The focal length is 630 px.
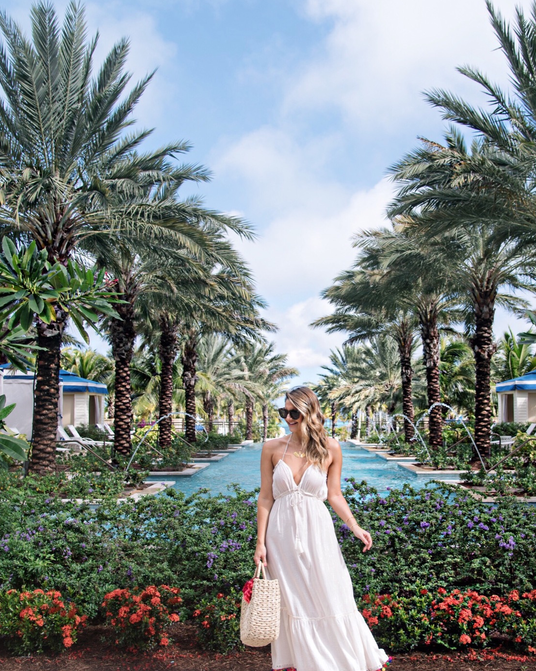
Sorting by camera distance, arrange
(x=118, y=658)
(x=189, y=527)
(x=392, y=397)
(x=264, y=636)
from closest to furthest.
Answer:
(x=264, y=636) < (x=118, y=658) < (x=189, y=527) < (x=392, y=397)

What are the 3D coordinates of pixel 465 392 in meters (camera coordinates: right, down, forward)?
(10.82, 3.13, 34.05)

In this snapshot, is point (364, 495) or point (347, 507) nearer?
point (347, 507)

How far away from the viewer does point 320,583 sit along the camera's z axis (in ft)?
10.9

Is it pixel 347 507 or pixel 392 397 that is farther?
pixel 392 397

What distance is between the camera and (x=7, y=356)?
529cm

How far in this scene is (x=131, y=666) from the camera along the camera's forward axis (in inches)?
161

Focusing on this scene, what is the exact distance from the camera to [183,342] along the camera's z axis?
2859 centimetres

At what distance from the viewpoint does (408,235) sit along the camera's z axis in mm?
14505

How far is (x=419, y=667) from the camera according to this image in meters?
4.01

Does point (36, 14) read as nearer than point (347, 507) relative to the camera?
No

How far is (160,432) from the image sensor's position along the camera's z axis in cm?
2280

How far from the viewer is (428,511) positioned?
520 cm

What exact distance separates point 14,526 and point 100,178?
387 inches

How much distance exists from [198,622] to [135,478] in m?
10.7

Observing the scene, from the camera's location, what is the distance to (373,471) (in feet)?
69.5

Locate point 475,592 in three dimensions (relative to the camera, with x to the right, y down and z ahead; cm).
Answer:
(147, 182, 433)

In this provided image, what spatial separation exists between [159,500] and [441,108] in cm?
980

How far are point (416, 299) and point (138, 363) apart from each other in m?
21.1

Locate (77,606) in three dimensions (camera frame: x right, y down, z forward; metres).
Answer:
(-1.36, 1.94, 4.52)

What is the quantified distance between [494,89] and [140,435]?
2027 centimetres

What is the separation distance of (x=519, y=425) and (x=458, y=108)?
19.8m

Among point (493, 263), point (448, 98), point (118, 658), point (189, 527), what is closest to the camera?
point (118, 658)
